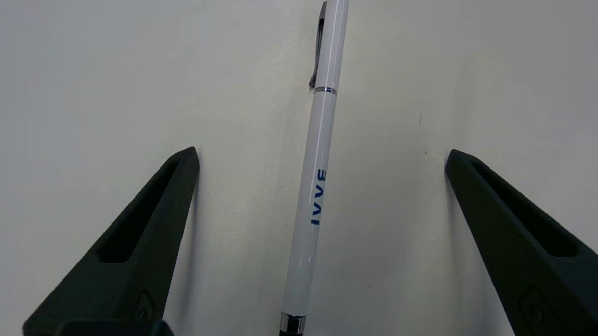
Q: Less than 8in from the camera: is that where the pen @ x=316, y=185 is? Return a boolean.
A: true
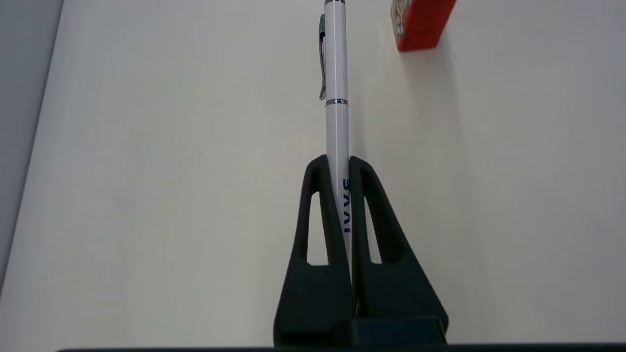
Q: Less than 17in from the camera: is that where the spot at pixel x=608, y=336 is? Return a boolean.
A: true
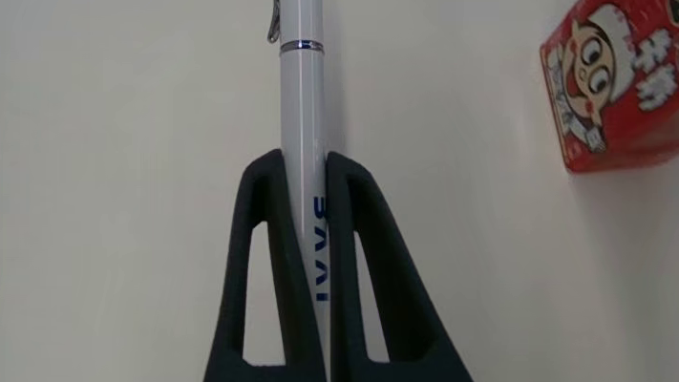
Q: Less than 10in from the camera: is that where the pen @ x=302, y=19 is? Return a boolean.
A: true
